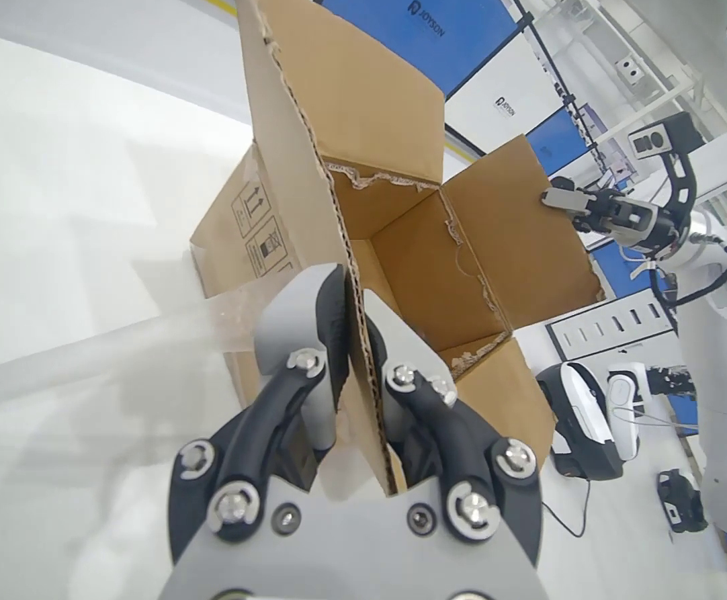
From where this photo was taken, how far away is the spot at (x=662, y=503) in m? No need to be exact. 3.3 metres
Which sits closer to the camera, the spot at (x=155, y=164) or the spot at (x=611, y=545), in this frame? the spot at (x=155, y=164)
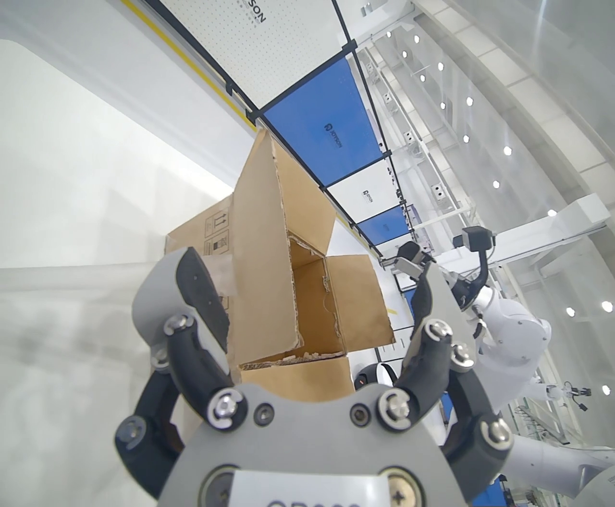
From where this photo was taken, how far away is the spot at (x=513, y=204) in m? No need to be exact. 5.7 metres
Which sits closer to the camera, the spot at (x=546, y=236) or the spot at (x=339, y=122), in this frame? the spot at (x=339, y=122)
